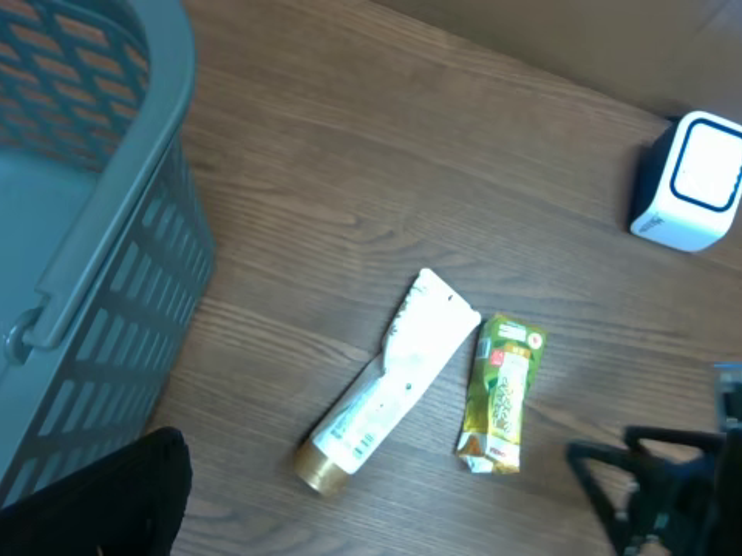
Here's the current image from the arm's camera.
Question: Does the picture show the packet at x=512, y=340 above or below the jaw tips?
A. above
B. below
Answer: A

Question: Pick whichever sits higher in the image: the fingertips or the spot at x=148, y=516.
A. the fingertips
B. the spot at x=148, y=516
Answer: A

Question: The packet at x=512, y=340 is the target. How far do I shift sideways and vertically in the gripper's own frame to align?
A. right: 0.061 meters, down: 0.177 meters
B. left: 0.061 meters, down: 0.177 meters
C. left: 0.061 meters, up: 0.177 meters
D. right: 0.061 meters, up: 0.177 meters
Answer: A

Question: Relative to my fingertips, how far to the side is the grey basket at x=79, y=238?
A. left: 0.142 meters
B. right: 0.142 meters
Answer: A

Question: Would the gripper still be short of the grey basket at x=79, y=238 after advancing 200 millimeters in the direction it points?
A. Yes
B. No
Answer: B

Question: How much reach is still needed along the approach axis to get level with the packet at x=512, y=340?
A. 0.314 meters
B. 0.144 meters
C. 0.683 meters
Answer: A

